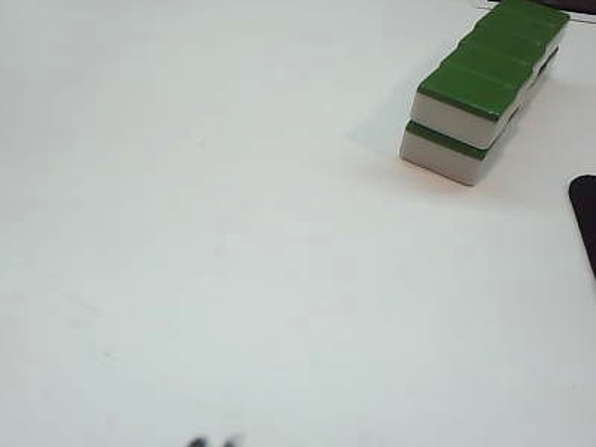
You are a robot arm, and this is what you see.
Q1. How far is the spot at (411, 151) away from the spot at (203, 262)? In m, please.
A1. Roughly 0.140 meters

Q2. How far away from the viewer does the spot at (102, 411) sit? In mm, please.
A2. Roughly 229 millimeters

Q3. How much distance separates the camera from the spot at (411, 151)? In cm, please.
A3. Roughly 36.7 centimeters

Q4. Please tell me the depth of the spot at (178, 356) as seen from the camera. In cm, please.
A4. Roughly 25.1 centimeters

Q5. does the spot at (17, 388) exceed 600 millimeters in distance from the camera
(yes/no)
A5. No

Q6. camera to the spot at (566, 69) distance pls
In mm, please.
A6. Roughly 484 millimeters

